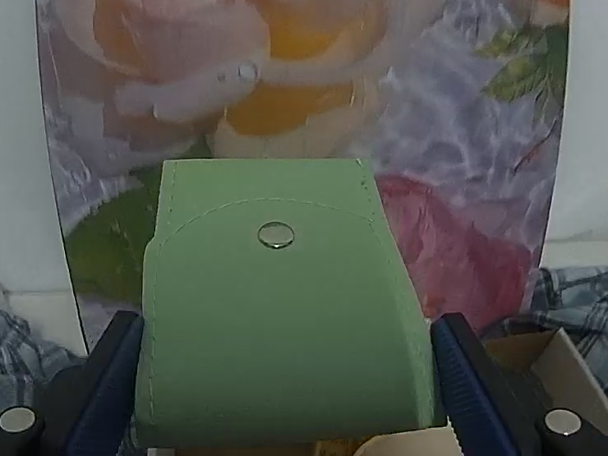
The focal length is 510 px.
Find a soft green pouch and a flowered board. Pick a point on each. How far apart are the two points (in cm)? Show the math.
Soft green pouch: at (283, 316), depth ≈ 11.2 cm
Flowered board: at (374, 5), depth ≈ 24.1 cm
Gap across the image ≈ 12.9 cm
Depth gap = 24.1 − 11.2 = 12.9 cm
Straight-line distance = √(gap across the image² + depth gap²) = √(12.9² + 12.9²) = 18.2 cm
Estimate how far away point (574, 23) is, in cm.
30.3
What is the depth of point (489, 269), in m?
0.30
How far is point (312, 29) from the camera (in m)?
0.24
